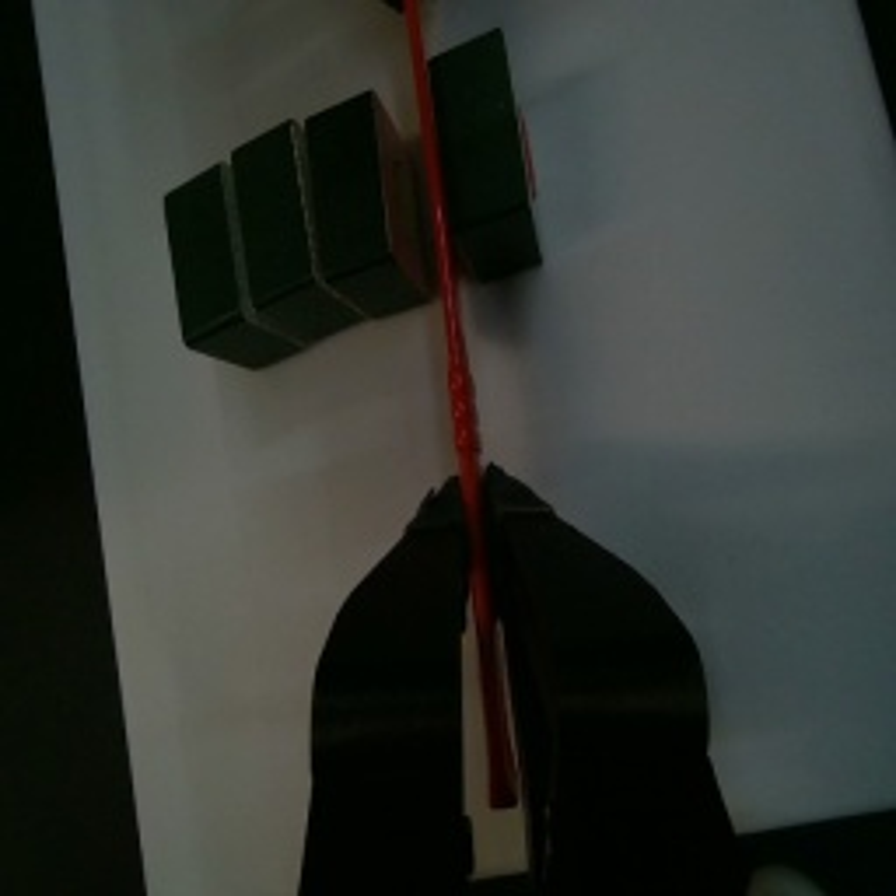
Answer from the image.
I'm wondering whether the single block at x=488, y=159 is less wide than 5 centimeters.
yes
